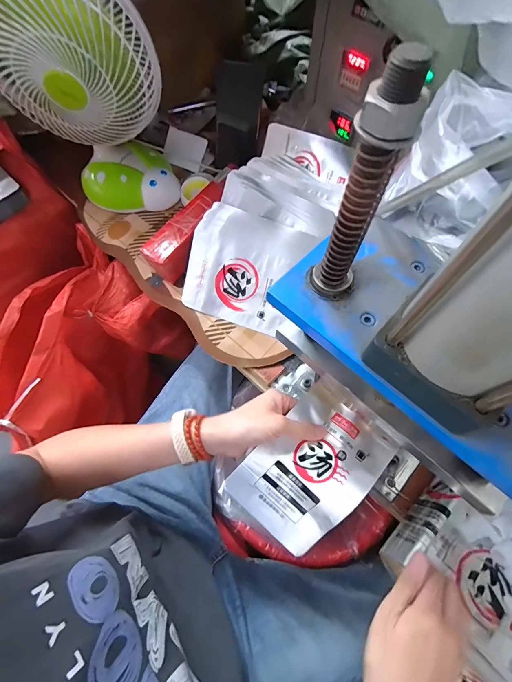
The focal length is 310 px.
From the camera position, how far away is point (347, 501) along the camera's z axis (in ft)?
1.11

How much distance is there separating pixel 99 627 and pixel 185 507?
0.27m

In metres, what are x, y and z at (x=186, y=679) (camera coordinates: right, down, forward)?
(-0.058, 0.280, 0.256)

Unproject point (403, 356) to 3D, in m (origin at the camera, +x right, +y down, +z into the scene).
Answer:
(0.086, 0.009, 0.181)

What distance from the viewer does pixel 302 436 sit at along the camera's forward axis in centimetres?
35.3

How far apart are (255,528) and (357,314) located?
456 millimetres

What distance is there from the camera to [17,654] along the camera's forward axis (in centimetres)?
17.8

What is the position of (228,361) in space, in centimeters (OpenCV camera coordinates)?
(-4.0, 3.0, 46.2)

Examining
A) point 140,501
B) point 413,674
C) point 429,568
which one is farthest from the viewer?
point 140,501

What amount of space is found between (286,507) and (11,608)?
0.800 feet

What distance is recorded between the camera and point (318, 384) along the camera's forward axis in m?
0.38

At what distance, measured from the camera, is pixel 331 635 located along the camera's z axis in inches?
16.50

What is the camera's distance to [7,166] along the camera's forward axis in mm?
557

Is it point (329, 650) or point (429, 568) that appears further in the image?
point (329, 650)

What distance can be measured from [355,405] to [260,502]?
15.5cm

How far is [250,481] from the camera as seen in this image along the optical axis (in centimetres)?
34.7

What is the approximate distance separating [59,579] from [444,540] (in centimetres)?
37.9

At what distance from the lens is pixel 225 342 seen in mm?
471

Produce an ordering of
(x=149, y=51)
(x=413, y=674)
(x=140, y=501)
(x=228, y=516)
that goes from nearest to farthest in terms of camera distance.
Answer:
1. (x=413, y=674)
2. (x=149, y=51)
3. (x=140, y=501)
4. (x=228, y=516)

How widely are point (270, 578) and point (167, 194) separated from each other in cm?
66.0

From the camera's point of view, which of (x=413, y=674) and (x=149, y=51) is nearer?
(x=413, y=674)

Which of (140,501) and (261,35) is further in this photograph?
(261,35)

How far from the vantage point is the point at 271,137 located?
50.7cm
